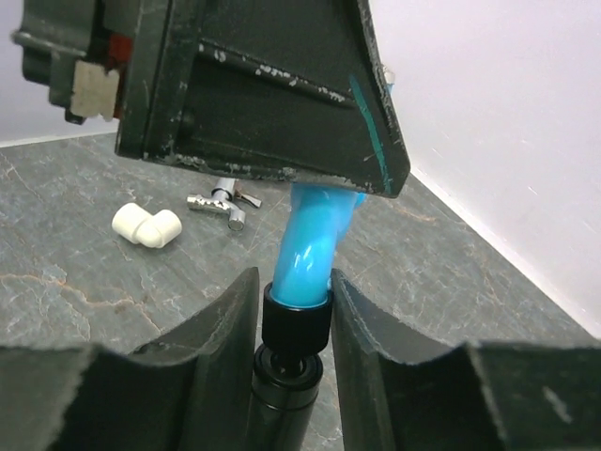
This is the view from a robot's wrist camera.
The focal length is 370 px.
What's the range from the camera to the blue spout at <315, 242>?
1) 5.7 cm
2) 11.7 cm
2)
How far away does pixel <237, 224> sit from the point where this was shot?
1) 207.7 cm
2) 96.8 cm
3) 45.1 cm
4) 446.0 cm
3)
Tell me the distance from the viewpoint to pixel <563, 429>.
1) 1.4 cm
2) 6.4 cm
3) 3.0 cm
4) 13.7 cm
3)
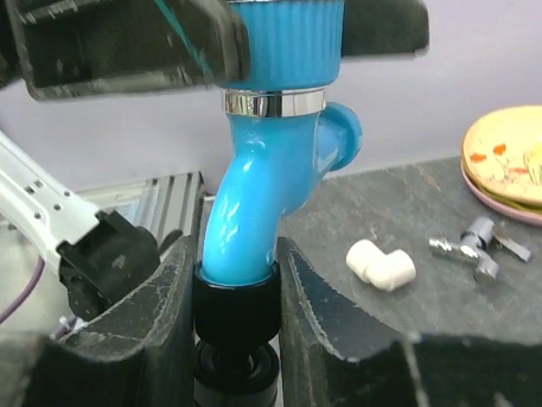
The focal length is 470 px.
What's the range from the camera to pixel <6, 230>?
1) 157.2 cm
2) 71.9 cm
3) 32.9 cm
2)
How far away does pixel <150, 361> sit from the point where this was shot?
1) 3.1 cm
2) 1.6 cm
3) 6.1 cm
3)
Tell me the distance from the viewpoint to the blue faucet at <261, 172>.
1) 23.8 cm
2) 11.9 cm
2)
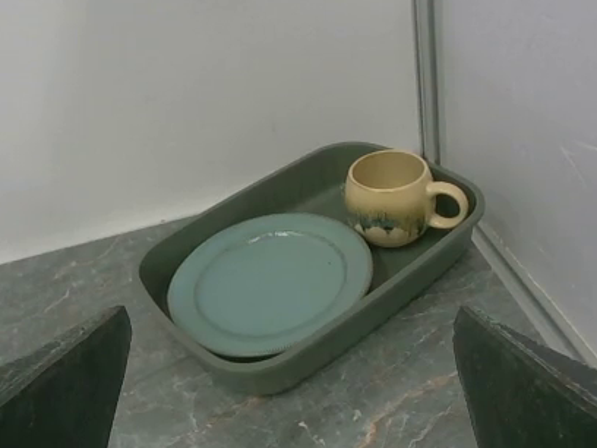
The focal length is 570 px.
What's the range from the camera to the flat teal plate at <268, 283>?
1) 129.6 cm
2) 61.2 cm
2)
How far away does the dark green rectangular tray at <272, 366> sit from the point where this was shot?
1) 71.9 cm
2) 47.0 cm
2)
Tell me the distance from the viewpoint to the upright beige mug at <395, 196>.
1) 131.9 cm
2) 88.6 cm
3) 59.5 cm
3)
